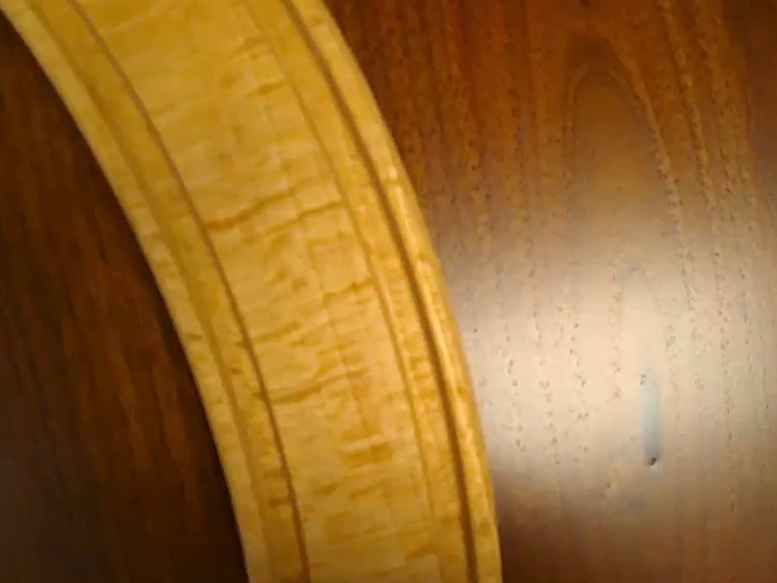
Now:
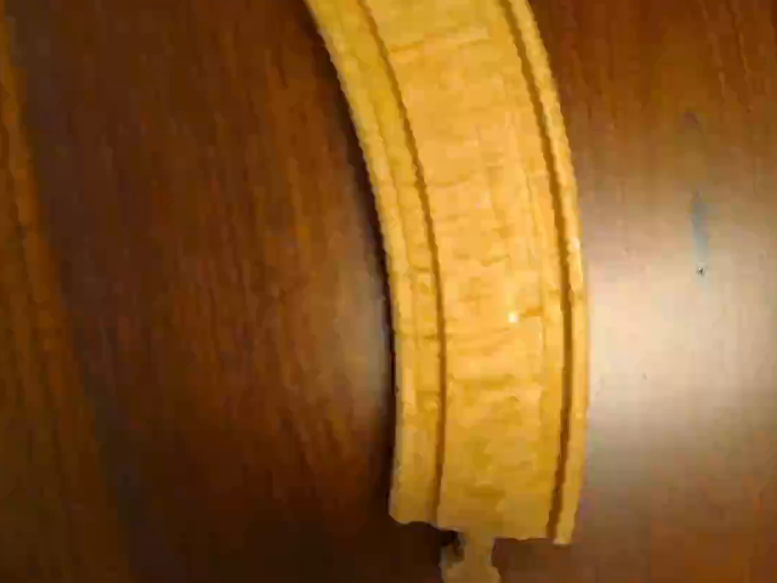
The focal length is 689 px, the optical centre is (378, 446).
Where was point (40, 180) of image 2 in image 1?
out of view
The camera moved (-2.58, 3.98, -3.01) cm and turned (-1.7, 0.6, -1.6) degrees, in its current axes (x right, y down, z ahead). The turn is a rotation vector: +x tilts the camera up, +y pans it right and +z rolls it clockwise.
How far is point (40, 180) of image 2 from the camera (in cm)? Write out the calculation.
Same point in image 1: out of view, so can't triangulate
Depth by eye ≈ 14.1 cm
